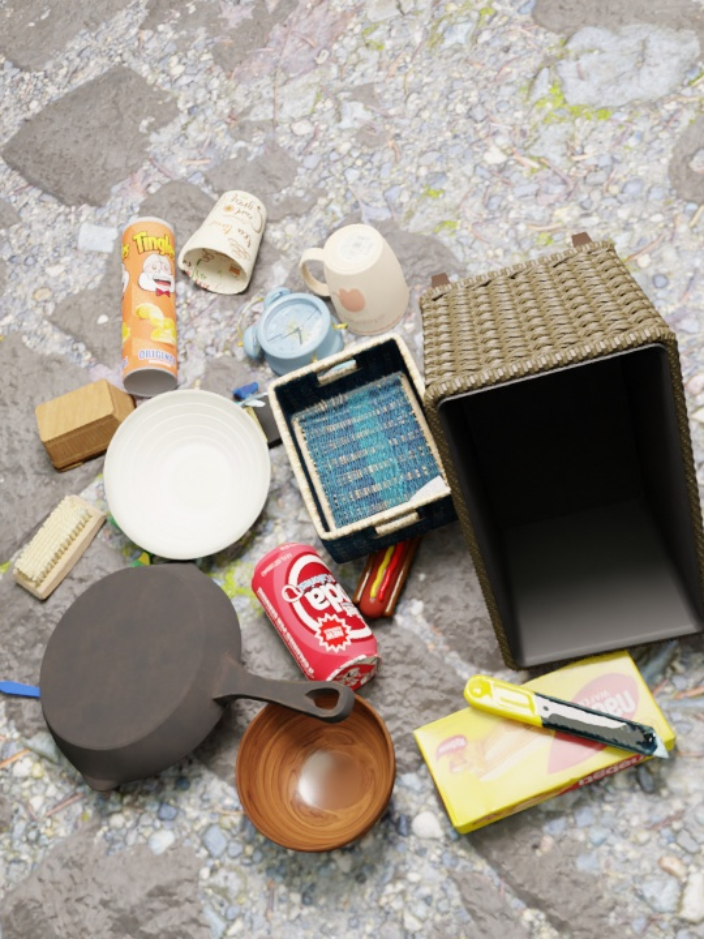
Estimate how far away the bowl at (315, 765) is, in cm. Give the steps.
Edge pixels: (235, 774), (395, 774)
Actual span across the view ≈ 14.4 cm
Span in pixels = 395 - 235 = 160 px
Focal length ≈ 1200 px
Depth = focal length · actual span / span in pixels = 1200 · 14.4 / 160 = 108.0 cm
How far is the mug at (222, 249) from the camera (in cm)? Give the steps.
Edge pixels: (262, 201), (199, 286)
Actual span across the view ≈ 12.3 cm
Span in pixels = √((262 - 199)² + (286 - 201)²) = 106 px
Depth = focal length · actual span / span in pixels = 1200 · 12.3 / 106 = 139.2 cm
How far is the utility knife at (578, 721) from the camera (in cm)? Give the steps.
Edge pixels: (463, 689), (668, 751)
Actual span across the view ≈ 18.0 cm
Span in pixels = √((668 - 463)² + (751 - 689)²) = 214 px
Depth = focal length · actual span / span in pixels = 1200 · 18.0 / 214 = 100.9 cm
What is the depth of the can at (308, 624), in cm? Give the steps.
Edge pixels: (272, 549), (359, 688)
Actual span across the view ≈ 15.7 cm
Span in pixels = √((359 - 272)² + (688 - 549)²) = 164 px
Depth = focal length · actual span / span in pixels = 1200 · 15.7 / 164 = 114.9 cm
